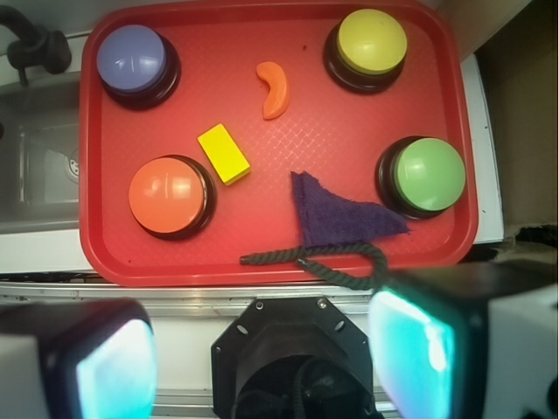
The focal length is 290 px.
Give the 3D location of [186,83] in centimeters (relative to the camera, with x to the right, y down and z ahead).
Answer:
(-8.7, -14.4, 31.2)

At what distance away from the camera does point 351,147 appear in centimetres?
30.9

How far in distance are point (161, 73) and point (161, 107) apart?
3.5cm

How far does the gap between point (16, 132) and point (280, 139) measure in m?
0.322

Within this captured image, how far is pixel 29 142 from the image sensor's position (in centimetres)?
32.4

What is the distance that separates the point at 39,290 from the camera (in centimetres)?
31.2

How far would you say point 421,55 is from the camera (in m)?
0.316

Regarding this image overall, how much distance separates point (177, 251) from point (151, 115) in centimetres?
15.1

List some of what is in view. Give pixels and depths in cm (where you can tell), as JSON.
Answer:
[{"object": "yellow button", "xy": [370, 44], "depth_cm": 28.0}, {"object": "green button", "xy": [427, 174], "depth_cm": 27.6}, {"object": "red tray", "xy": [262, 174], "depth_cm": 30.6}, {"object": "yellow block", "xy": [224, 154], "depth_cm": 29.7}, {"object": "small glossy orange crescent", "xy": [274, 89], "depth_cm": 30.3}, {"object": "dark rope", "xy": [333, 275]}]

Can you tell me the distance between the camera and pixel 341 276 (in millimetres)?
290

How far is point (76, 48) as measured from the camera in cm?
33.1

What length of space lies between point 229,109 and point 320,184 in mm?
128

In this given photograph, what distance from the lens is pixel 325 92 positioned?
31.2 cm

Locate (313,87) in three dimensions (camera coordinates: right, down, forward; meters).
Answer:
(0.052, -0.138, 0.312)

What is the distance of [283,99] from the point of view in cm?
30.1
